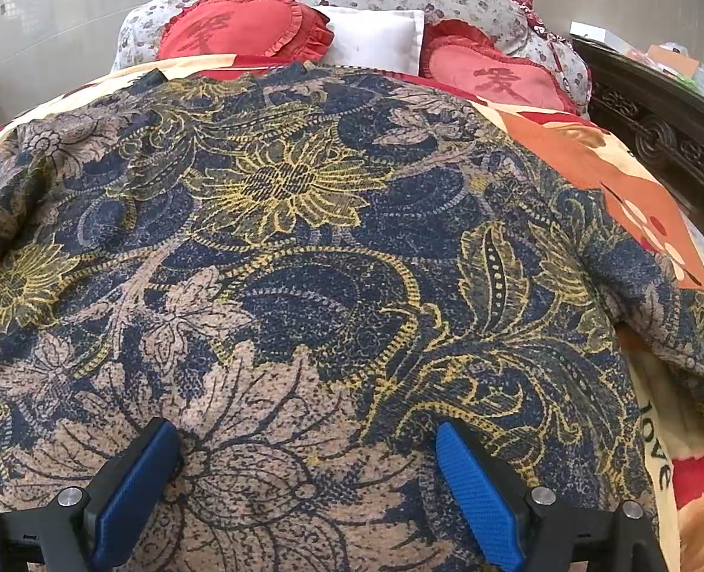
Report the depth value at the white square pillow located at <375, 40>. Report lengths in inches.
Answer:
25.1 in
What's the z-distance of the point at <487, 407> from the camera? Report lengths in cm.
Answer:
11.3 cm
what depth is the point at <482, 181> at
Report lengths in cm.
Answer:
18.4 cm
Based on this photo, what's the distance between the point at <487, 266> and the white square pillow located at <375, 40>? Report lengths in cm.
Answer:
71.2 cm
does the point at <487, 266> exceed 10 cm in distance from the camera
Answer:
Yes
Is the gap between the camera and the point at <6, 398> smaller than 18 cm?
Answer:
Yes
